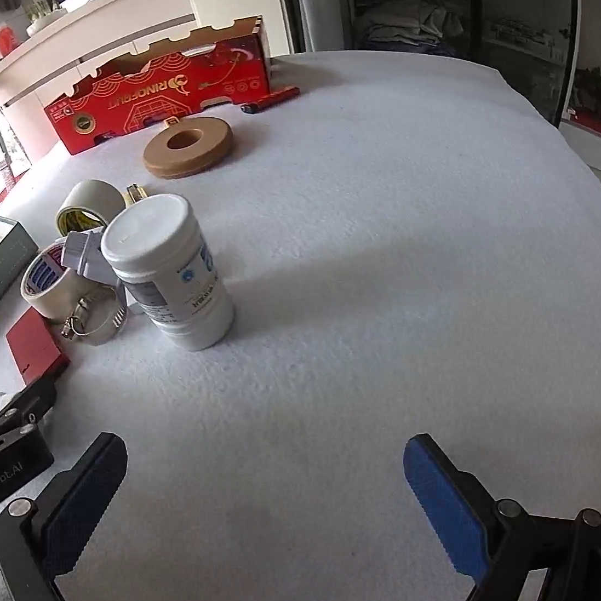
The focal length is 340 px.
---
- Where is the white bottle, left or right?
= left
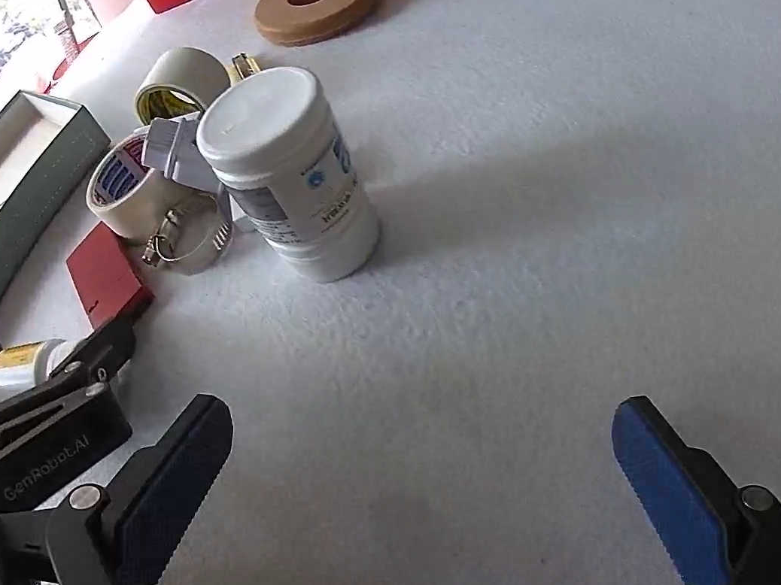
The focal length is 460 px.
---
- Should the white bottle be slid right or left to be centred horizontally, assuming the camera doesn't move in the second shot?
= right
